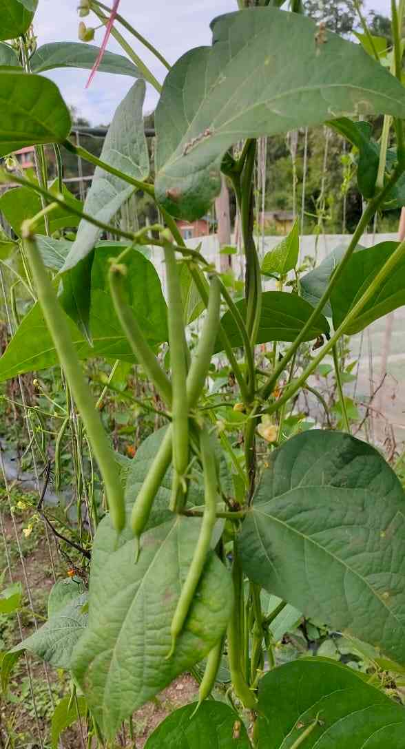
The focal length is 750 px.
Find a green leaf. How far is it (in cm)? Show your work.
Position in the image: (145, 617)
Edges: (102, 730), (184, 518)
Size in pixels = √((184 − 102)² + (730 − 518)²) = 227 px
Actual size ≈ 10.9 cm
Distance = focal length × actual size ÷ size in pixels = 750 × 10.9 ÷ 227 = 36.0 cm
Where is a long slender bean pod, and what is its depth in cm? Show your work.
Position in the image: (76, 380)
Edges: (24, 227), (123, 526)
Size in pixels = √((123 − 24)² + (526 − 227)²) = 315 px
Actual size ≈ 13.9 cm
Distance = focal length × actual size ÷ size in pixels = 750 × 13.9 ÷ 315 = 33.1 cm
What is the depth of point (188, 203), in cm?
34.3
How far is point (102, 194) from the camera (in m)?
0.396
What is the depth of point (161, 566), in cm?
36.6
